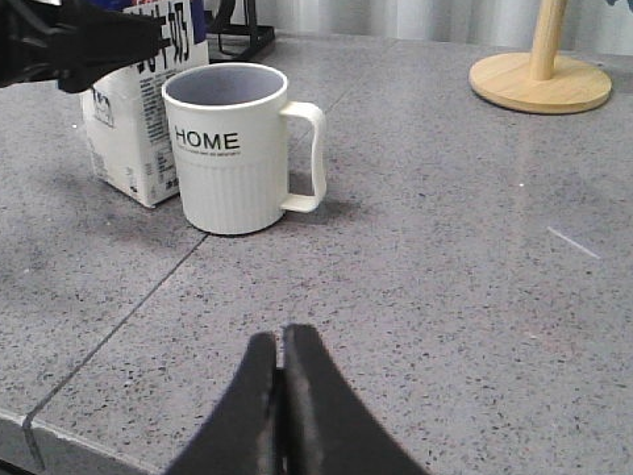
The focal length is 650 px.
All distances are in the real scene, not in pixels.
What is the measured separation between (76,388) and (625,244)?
341mm

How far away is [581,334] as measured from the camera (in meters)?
0.362

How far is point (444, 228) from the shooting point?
0.446 m

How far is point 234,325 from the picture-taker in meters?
0.366

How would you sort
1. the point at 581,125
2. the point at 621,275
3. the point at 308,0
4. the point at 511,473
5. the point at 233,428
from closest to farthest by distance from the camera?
the point at 233,428, the point at 511,473, the point at 621,275, the point at 581,125, the point at 308,0

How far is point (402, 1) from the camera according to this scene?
790 millimetres

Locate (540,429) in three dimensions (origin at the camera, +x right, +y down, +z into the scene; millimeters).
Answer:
(101, 87, 310)

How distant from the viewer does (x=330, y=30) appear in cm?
83.6

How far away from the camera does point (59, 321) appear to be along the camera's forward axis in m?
0.369

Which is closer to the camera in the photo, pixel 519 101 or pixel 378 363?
pixel 378 363

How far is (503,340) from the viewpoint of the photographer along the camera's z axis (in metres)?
0.358

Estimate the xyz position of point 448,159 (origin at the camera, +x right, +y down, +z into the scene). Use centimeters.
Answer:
(10.6, -6.3, 52.9)

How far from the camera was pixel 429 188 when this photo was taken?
1.606ft

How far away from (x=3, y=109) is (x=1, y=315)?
32.9cm

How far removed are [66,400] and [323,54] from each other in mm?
534

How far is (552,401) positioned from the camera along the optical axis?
32.4 cm

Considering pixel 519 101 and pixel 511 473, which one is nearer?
pixel 511 473

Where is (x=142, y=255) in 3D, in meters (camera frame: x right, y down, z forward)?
(-0.115, 0.012, 0.422)

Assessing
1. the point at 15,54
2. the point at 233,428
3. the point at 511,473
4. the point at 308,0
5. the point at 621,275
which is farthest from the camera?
the point at 308,0

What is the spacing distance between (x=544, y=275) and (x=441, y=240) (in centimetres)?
6.6

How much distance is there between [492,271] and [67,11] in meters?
0.293

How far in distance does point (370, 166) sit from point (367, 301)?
0.166m

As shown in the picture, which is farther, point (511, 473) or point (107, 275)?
point (107, 275)
